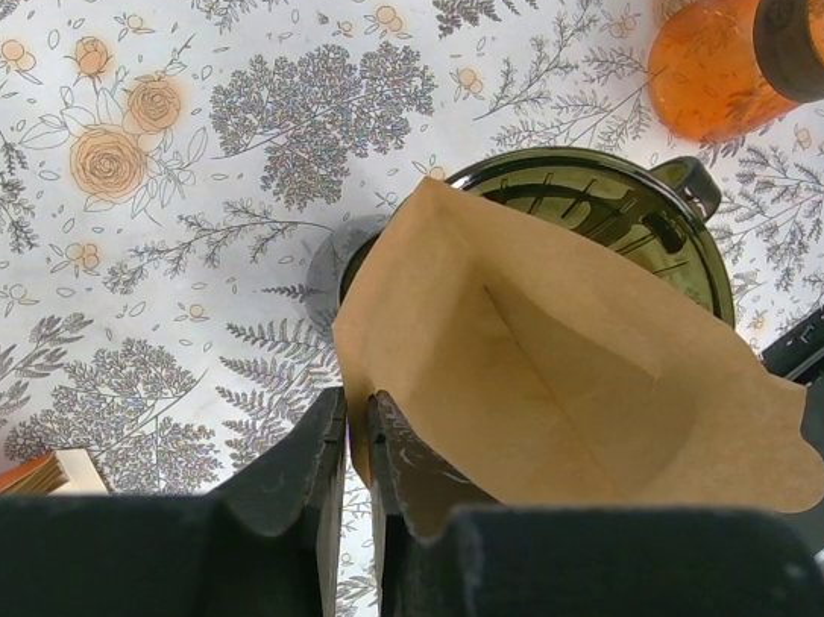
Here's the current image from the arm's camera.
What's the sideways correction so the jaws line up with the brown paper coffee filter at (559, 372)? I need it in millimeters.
It's 63 mm to the right.

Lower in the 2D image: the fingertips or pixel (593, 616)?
Pixel (593, 616) is lower in the 2D image.

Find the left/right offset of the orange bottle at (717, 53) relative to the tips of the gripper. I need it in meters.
That's 0.199 m to the right.

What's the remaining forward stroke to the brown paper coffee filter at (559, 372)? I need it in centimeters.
2.7 cm more.

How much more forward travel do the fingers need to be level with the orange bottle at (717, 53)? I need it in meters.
Estimated 0.249 m.

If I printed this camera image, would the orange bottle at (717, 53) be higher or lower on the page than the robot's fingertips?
The orange bottle at (717, 53) is higher in the camera image.

